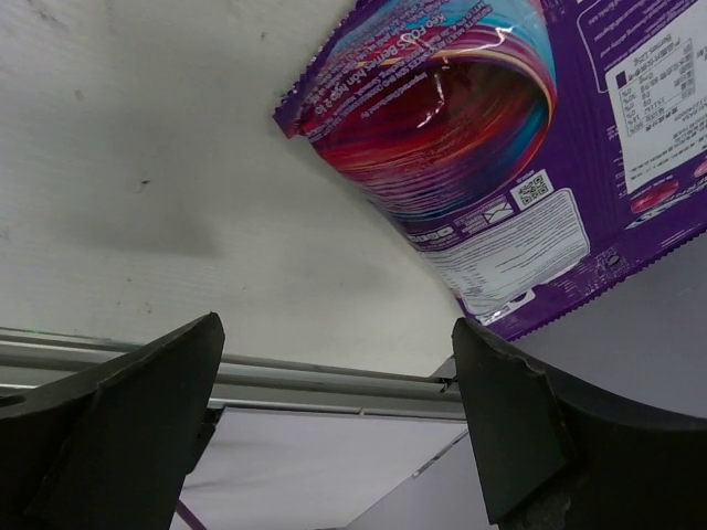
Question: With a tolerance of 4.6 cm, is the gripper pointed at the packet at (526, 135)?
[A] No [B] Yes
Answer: A

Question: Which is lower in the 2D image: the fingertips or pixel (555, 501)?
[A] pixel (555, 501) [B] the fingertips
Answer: A

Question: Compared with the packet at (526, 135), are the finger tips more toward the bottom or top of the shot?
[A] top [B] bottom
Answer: B

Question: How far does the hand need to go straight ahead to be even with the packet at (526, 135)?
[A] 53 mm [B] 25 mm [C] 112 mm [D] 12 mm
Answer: B

